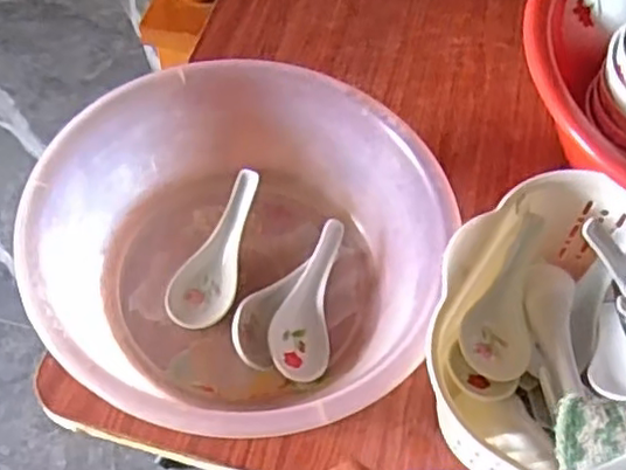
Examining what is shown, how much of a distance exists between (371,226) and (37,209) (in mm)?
246

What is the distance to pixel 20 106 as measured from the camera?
4.179 ft

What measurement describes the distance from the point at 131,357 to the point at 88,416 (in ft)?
0.158

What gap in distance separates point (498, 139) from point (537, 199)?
0.519ft

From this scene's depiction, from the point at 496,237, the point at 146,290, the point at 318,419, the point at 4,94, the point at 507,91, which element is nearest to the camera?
the point at 318,419

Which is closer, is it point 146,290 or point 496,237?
point 496,237

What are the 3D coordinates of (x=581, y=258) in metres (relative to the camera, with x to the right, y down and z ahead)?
(0.195, 0.017, 0.556)

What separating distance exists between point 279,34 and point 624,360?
0.418 metres

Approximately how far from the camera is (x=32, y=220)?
47.8 cm

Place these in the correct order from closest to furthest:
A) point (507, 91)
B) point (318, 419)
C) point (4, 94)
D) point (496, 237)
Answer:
1. point (318, 419)
2. point (496, 237)
3. point (507, 91)
4. point (4, 94)

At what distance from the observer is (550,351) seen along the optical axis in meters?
0.485

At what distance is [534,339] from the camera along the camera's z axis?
1.614 feet

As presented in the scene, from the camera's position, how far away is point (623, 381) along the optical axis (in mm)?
473

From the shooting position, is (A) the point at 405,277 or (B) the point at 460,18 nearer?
(A) the point at 405,277

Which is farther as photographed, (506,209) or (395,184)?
(395,184)

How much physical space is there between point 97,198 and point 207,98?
11.3cm

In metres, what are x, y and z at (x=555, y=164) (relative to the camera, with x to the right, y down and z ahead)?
(0.207, -0.061, 0.652)

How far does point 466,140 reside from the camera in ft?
2.157

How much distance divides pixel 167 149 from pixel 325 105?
128 mm

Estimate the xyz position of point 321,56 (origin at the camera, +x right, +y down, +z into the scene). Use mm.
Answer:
(8, -165, 696)

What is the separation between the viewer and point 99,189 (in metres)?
0.542

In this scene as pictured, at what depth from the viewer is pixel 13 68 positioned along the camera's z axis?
4.308 feet

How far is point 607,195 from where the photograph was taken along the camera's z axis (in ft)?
1.706
